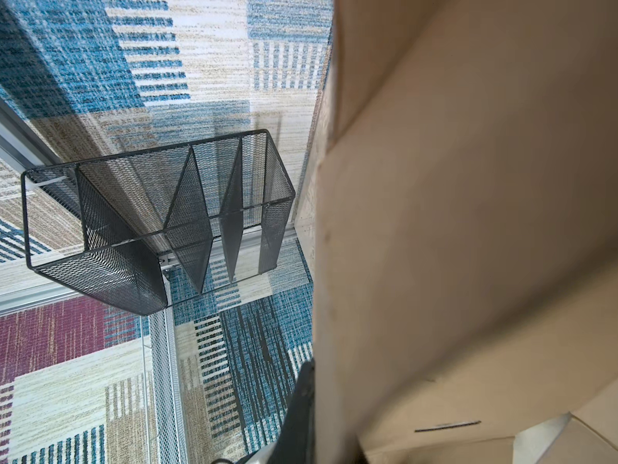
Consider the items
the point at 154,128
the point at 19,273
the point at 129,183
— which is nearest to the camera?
the point at 154,128

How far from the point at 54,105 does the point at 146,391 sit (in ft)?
1.803

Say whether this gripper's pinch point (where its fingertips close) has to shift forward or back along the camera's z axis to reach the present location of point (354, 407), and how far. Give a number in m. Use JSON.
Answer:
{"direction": "back", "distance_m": 0.032}

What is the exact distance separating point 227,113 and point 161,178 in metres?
0.177

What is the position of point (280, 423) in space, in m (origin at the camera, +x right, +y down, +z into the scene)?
(-0.066, 0.413, 0.610)

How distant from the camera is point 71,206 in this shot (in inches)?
15.31

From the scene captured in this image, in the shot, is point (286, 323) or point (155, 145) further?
point (286, 323)

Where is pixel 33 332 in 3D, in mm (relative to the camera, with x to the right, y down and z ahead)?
(-622, 213, 611)

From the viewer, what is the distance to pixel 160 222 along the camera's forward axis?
22.95 inches

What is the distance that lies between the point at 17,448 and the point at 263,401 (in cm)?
46.8

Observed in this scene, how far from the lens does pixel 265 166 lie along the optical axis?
1.579 ft

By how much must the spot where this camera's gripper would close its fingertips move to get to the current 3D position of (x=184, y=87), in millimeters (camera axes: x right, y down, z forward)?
(-174, -236, 270)

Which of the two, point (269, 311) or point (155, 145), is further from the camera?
point (269, 311)

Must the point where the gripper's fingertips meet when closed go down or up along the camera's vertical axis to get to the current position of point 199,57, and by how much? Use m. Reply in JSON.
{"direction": "up", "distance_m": 0.260}

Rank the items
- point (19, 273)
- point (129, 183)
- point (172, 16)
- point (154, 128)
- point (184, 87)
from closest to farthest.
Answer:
point (172, 16) → point (184, 87) → point (154, 128) → point (129, 183) → point (19, 273)

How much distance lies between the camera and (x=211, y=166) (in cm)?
49.3

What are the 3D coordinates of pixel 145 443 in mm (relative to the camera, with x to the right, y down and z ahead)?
(-340, 412, 559)

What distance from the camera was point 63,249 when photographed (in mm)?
545

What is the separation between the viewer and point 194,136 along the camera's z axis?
43.6cm

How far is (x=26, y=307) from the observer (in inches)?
24.60

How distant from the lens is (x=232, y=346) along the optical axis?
662 mm

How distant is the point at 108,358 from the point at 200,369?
20.4 centimetres

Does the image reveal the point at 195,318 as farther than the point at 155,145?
Yes

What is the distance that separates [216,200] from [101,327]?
1.323ft

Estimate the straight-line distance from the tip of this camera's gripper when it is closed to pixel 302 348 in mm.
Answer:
634

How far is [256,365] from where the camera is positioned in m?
0.651

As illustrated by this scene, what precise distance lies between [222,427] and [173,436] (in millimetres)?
96
